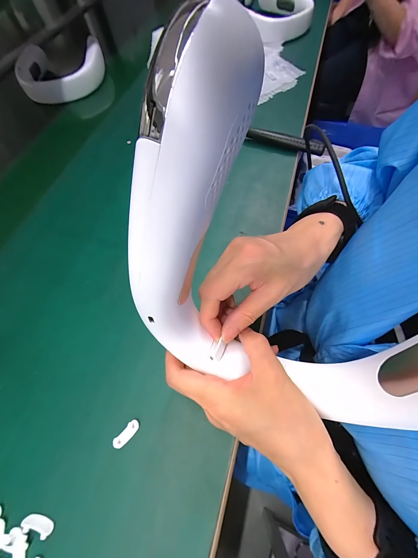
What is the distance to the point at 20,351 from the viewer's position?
27.0 centimetres

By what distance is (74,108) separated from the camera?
21.57 inches

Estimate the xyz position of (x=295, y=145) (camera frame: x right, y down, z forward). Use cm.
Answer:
(14.2, -21.7, 39.1)

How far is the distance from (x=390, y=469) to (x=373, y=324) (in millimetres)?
91

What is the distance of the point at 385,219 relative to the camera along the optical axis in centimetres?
18.2

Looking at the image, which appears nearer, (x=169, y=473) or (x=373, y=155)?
(x=169, y=473)

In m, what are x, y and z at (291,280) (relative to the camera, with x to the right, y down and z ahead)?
(0.066, 0.001, 0.193)

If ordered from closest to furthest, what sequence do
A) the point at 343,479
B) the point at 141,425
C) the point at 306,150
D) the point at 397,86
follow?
the point at 343,479 < the point at 141,425 < the point at 306,150 < the point at 397,86

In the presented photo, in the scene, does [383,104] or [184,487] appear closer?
[184,487]

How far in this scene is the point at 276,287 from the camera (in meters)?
0.191

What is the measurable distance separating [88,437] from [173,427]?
0.082 meters

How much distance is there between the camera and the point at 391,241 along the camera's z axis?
7.03 inches

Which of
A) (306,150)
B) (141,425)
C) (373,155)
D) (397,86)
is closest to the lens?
(141,425)

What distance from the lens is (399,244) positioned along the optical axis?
17.4cm

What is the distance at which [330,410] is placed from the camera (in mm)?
178

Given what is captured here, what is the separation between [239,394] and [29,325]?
0.849 feet

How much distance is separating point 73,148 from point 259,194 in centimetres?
54.1

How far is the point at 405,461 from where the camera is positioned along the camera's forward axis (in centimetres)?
14.5

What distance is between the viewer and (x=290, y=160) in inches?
15.45

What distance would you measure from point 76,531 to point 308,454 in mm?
210

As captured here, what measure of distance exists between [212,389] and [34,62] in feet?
2.692

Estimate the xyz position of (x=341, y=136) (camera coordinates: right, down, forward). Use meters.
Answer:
(0.587, -0.635, 1.067)

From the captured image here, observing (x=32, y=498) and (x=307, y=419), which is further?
(x=32, y=498)
